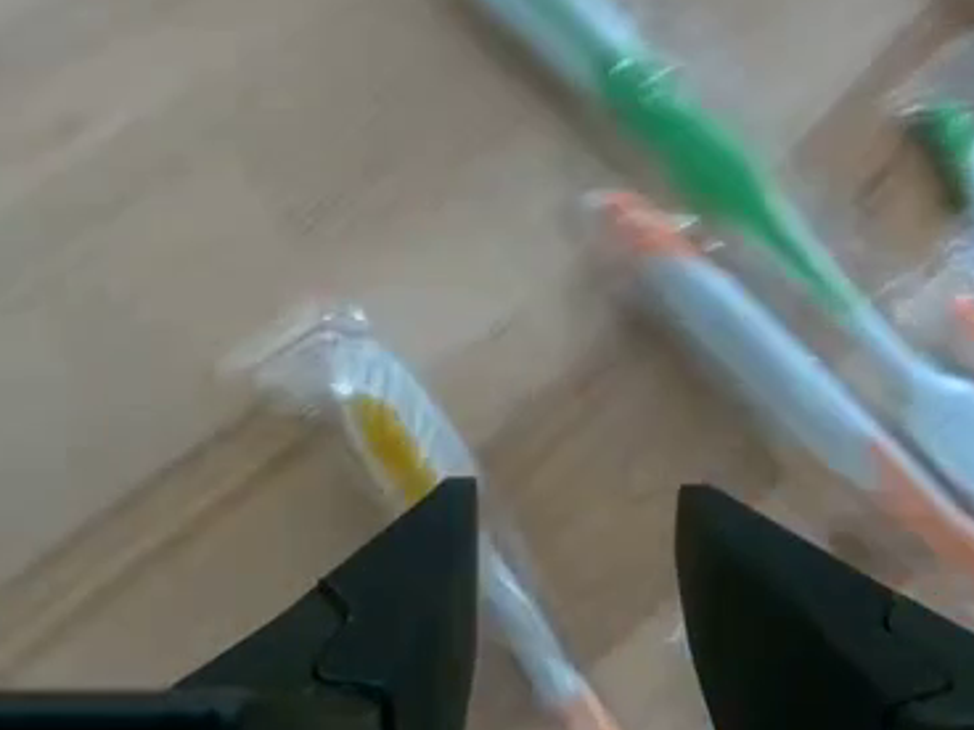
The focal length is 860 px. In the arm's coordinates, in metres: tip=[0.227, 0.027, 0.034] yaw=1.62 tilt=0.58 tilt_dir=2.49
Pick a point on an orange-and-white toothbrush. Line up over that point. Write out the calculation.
Orange-and-white toothbrush: pixel (414, 464)
Where the gripper would land: (492, 515)
Offset right in the picture ≈ -0.013 m
Offset up in the picture ≈ 0.009 m
Picture right, in the arm's axes = (cos(yaw), sin(yaw)) = (cos(1.62), sin(1.62)) = (-0.049, 0.999)
Picture up, in the arm's axes = (-sin(yaw), cos(yaw)) = (-0.999, -0.049)
Move = offset right × picture right + offset up × picture up = -0.013 × (-0.049, 0.999) + 0.009 × (-0.999, -0.049) = (-0.008, -0.013) m
Goal = tip + move = (0.227, 0.027) + (-0.008, -0.013) = (0.219, 0.014) m
Distance to move = √((-0.008)² + (-0.013)²) = 0.015 m
Already lined up (within 0.02 m)? 0.015 < 0.02, so yes
